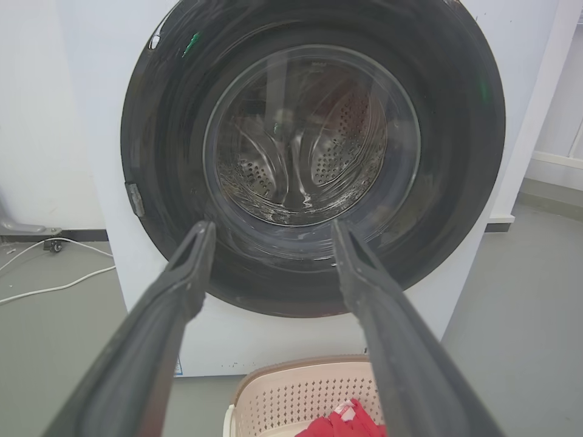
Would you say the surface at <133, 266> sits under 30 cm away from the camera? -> No.
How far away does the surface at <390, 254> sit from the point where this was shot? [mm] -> 473 mm.
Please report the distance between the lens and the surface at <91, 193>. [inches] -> 39.0 in.
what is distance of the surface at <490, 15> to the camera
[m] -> 0.358 m.
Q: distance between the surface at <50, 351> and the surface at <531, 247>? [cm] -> 158.3 cm.
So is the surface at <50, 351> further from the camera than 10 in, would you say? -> Yes.
